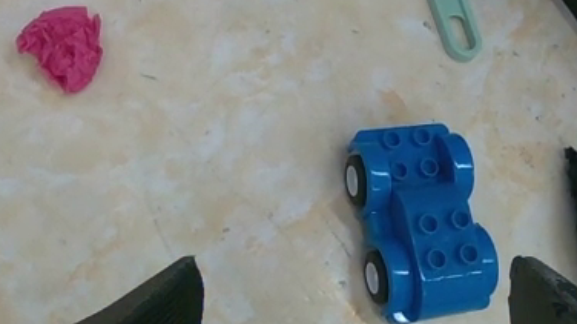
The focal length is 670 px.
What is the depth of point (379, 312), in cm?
32.0
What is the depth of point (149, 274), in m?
0.296
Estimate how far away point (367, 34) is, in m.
0.366
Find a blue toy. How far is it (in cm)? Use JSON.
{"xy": [433, 258], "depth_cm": 29.4}
